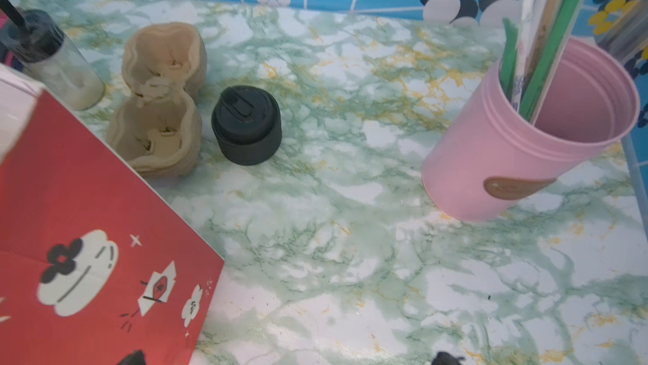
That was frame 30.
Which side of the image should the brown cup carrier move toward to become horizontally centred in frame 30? Right
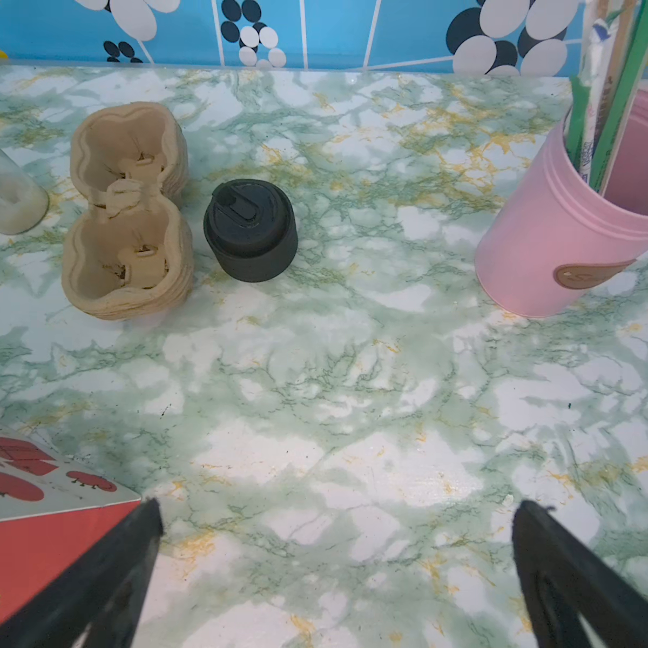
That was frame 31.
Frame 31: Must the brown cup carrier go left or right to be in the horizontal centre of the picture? Right
